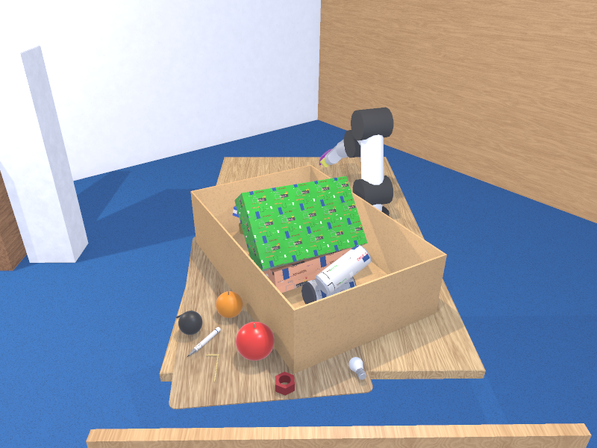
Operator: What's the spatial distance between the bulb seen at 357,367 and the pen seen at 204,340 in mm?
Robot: About 344 millimetres apart.
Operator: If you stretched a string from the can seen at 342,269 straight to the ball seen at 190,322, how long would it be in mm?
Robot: Approximately 363 millimetres.
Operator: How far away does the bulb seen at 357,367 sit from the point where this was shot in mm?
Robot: About 1005 millimetres from the camera.
